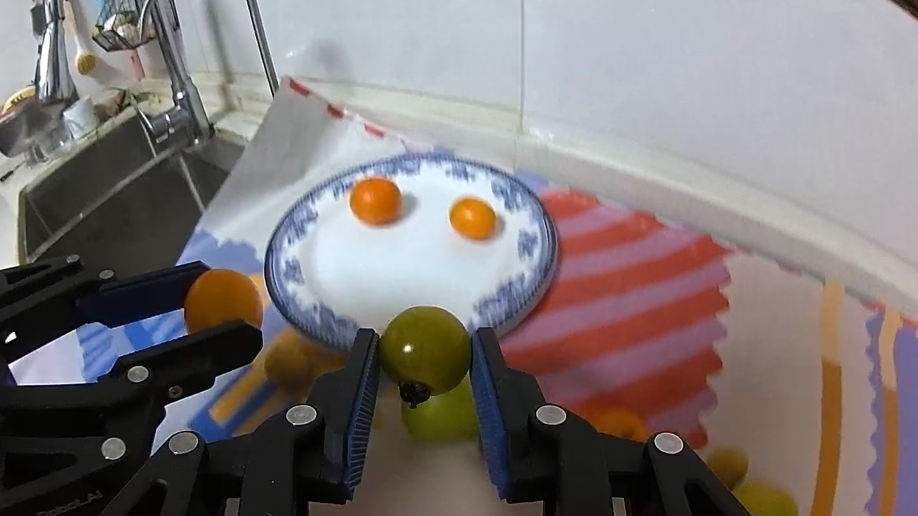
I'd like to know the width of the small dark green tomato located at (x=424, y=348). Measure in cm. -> 2.6 centimetres
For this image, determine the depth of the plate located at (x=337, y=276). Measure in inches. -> 11.2 inches
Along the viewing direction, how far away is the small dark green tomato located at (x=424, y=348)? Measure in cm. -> 11.1 centimetres
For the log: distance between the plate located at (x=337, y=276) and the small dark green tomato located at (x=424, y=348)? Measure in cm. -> 18.5 centimetres
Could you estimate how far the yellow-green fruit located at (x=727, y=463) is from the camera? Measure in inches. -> 5.2 inches
